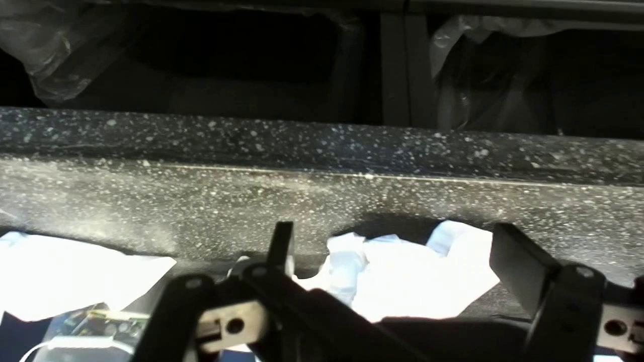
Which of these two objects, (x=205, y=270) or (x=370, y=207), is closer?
(x=370, y=207)

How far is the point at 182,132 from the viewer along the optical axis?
0.215 m

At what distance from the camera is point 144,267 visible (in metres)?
0.358

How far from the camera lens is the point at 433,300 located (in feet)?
0.839

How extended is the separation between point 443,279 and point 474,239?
3.4cm

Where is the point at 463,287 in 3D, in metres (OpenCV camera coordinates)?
(0.096, 0.073, 0.257)

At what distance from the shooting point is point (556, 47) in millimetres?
724

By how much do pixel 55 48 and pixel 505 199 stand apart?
0.494 m

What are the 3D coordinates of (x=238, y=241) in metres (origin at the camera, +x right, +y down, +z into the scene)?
(-0.074, 0.050, 0.319)

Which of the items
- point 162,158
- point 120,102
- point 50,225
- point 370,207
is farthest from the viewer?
point 120,102

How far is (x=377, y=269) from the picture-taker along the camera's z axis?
0.780 ft

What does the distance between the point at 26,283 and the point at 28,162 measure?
0.160m

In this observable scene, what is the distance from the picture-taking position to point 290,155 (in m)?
0.211

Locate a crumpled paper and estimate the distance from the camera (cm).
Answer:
(412, 276), 24.0 cm

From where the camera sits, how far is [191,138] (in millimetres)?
214

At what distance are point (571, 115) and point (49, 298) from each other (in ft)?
2.692

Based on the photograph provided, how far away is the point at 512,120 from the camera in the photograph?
2.307 feet

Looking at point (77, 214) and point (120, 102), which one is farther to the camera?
point (120, 102)
